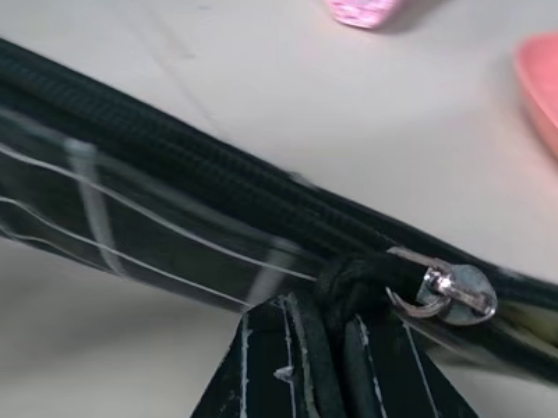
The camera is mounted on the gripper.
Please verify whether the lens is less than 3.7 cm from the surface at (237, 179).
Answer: No
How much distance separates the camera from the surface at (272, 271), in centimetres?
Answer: 10.2 cm.
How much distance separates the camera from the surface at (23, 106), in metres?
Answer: I'd estimate 0.088 m.
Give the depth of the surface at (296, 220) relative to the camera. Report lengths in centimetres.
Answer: The depth is 9.2 cm.
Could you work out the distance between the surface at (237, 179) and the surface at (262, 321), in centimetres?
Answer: Straight line: 2.4 cm.
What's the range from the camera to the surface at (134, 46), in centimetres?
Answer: Its depth is about 34.4 cm.
